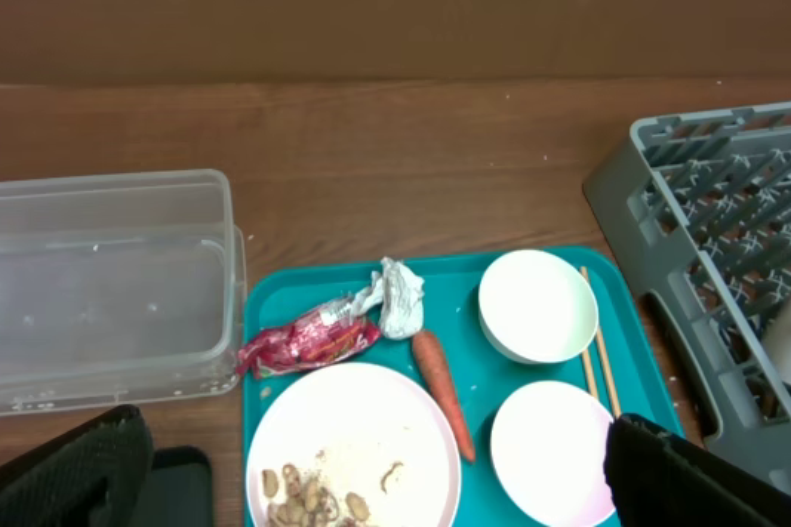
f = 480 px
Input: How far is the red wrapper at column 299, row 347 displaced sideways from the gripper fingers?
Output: From here, 7.6 cm left.
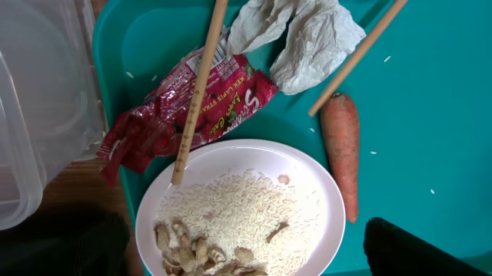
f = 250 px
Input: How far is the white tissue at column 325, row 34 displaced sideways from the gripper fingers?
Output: From here, 4.4 cm right.
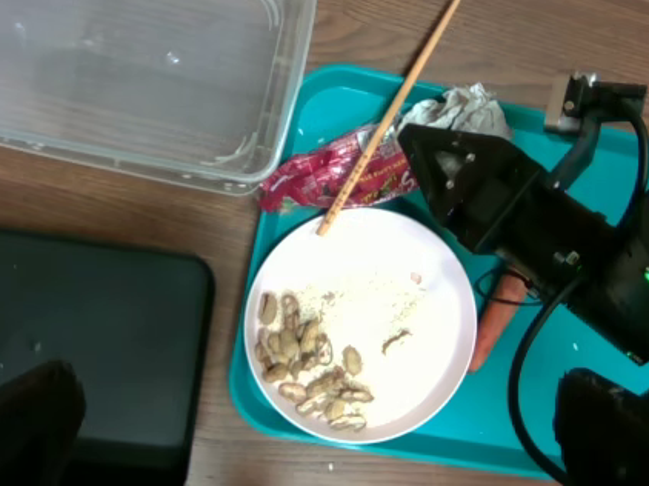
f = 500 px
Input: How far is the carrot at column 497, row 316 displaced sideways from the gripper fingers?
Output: From here, 14.6 cm right.
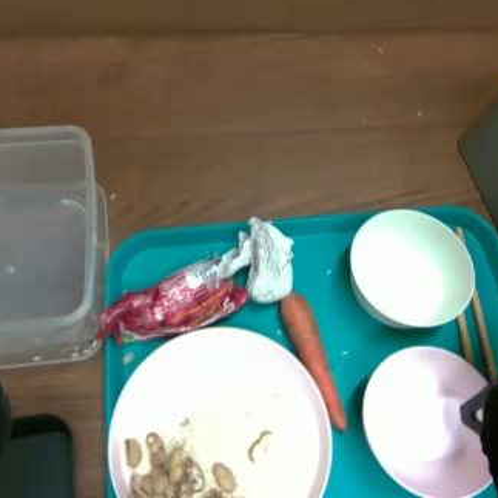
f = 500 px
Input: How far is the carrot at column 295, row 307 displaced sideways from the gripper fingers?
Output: From here, 4.5 cm right.
